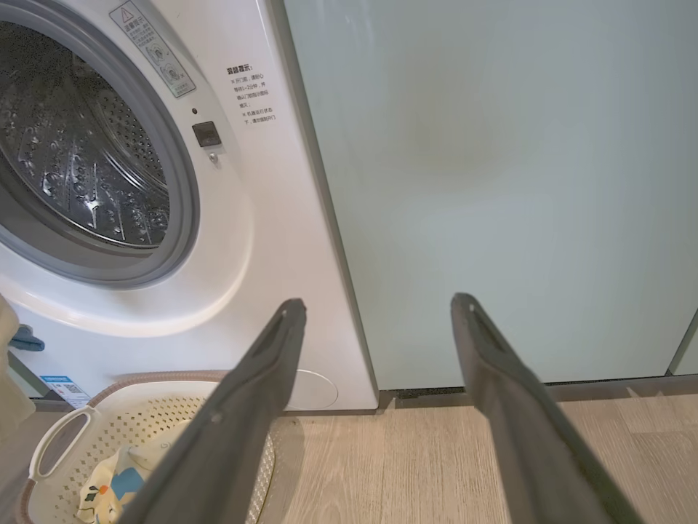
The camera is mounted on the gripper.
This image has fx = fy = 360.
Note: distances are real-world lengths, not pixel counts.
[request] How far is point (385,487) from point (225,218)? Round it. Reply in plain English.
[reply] Approximately 17 inches.
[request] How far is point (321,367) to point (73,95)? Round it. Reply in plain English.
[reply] 21 inches
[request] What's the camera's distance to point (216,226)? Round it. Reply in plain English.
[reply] Roughly 17 inches.
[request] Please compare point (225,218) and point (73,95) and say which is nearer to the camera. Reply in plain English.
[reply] Point (225,218).
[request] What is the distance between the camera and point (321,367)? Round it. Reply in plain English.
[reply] The depth is 21 inches.
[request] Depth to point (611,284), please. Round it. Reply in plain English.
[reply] Looks like 15 inches.
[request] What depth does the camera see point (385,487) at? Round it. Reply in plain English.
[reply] The camera is 20 inches from point (385,487).
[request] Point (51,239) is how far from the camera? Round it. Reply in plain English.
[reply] 21 inches from the camera.
